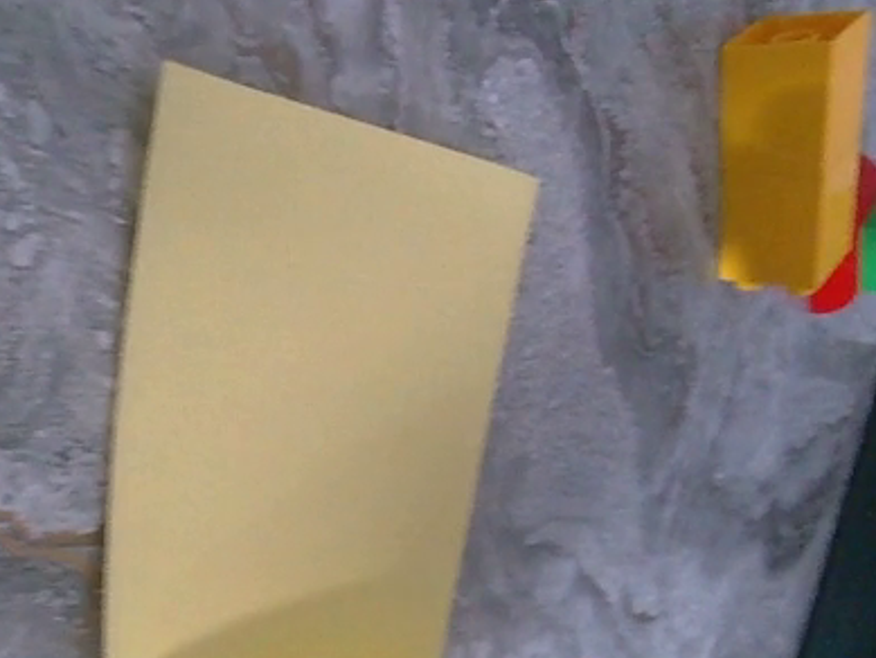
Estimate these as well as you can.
Before I do anything, I need to know how wide the small yellow block seen at 796,68 is. I need it in millimeters. Roughly is fine. -> Roughly 40 millimetres.
How much distance lies between the small yellow block seen at 796,68 and the paper seen at 318,294, point to point, in millimeters? Roughly is fine. -> Roughly 180 millimetres.
Please estimate the real-world length of the small yellow block seen at 796,68, taking its longest visible dimension. I need it in millimeters. Roughly is fine. -> Roughly 83 millimetres.
